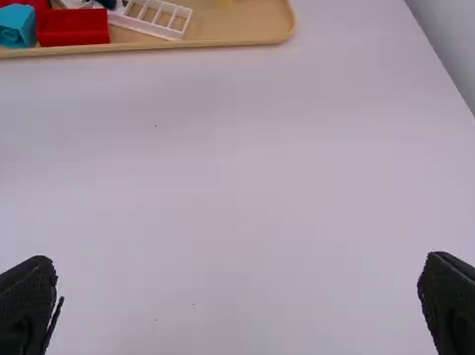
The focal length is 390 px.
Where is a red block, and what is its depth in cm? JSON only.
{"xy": [62, 27], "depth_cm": 35.8}
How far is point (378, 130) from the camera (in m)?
0.394
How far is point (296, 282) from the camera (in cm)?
30.3
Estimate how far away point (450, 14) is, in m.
0.477
